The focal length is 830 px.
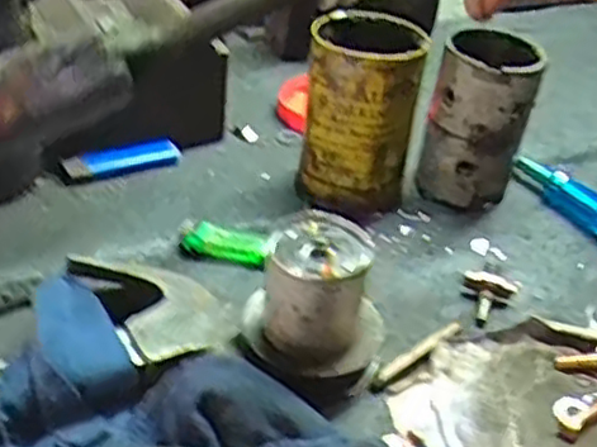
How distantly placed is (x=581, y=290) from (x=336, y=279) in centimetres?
20.4

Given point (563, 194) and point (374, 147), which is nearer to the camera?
point (374, 147)

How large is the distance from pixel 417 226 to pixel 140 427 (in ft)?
0.801

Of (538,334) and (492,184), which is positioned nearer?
(538,334)

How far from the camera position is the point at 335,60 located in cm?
50.9

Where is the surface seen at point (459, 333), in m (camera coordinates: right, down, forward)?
(0.090, 0.062, 0.469)

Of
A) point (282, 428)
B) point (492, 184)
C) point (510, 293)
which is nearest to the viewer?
point (282, 428)

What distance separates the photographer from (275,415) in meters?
0.388

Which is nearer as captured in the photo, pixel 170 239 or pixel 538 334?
pixel 538 334

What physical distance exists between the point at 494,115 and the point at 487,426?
213 mm

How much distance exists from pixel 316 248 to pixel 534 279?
0.179 meters

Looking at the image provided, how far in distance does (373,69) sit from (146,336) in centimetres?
21.1

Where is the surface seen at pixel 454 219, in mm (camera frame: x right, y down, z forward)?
(107, -3, 572)

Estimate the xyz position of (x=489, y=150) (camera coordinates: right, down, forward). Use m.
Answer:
(0.129, -0.050, 0.563)

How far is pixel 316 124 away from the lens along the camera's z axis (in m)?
0.542

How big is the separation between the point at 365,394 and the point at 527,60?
251 mm

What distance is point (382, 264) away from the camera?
0.518 m

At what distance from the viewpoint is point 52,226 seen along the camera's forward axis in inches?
20.59

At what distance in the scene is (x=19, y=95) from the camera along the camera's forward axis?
210mm

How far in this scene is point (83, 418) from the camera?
0.398m

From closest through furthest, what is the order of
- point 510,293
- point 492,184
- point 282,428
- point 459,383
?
point 282,428 < point 459,383 < point 510,293 < point 492,184

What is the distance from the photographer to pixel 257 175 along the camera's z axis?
1.963ft

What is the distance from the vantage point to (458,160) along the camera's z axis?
568 millimetres
